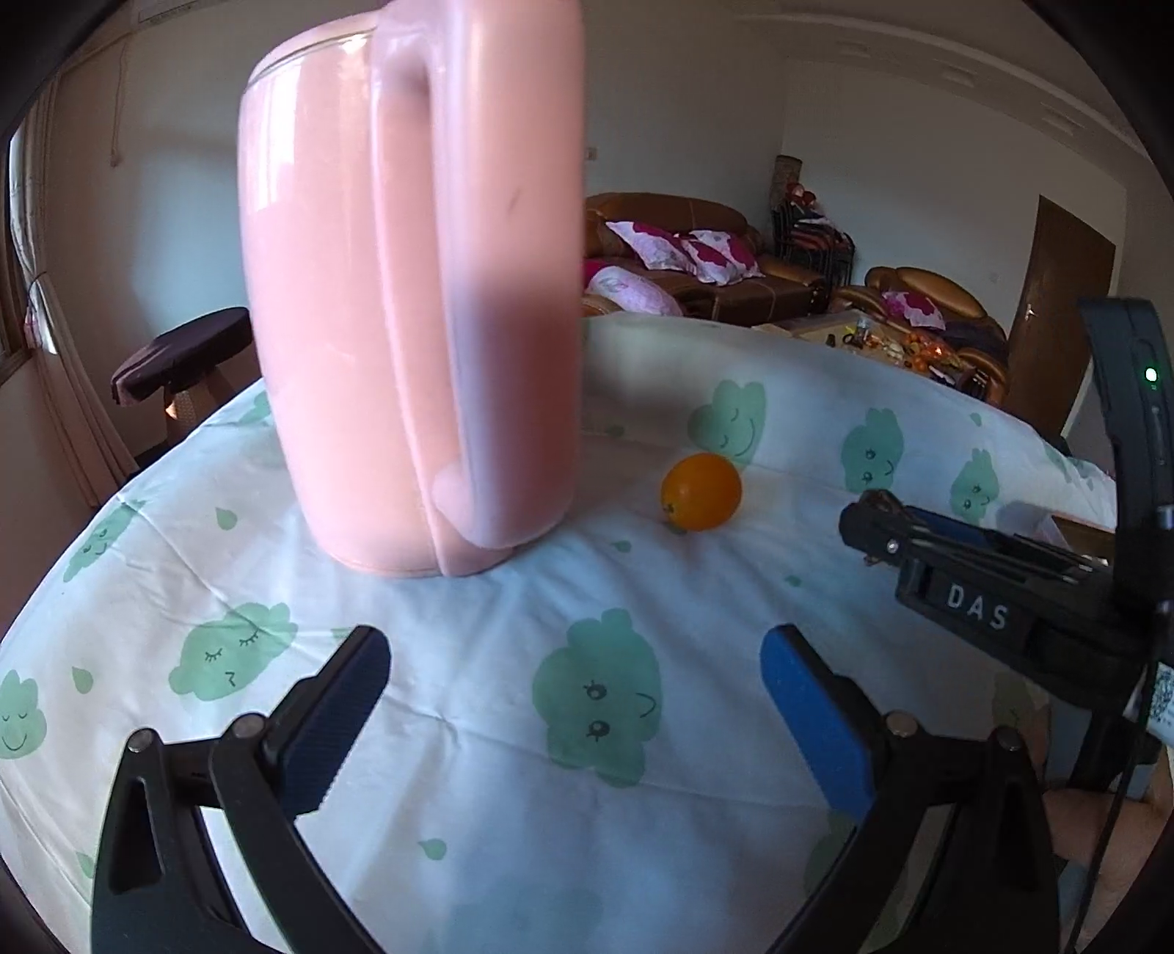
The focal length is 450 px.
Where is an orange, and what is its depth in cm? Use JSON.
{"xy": [701, 490], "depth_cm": 19.7}
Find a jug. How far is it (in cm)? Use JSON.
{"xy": [412, 294], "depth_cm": 11.0}
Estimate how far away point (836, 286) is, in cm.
314.0
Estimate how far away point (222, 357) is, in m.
1.10
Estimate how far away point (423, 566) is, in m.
0.18
